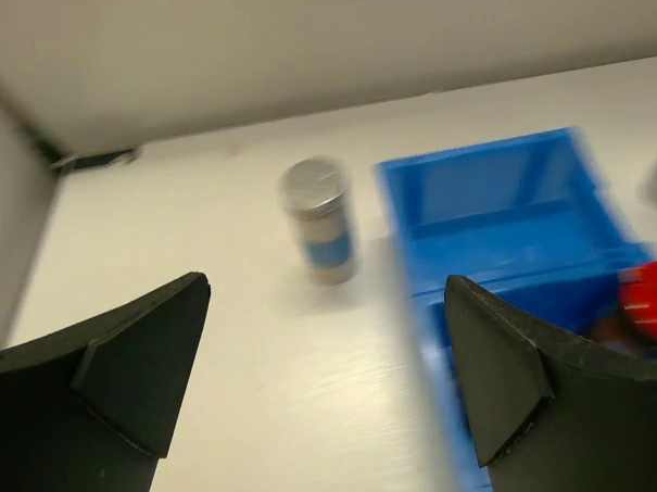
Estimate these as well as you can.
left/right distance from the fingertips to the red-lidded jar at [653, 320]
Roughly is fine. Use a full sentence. I need to move sideways to line up with the red-lidded jar at [653, 320], and the move is 22 cm right.
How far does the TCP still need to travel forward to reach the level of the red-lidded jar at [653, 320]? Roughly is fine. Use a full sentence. In the pointing direction, the distance still to close between the jaws and the red-lidded jar at [653, 320] is 6 cm.
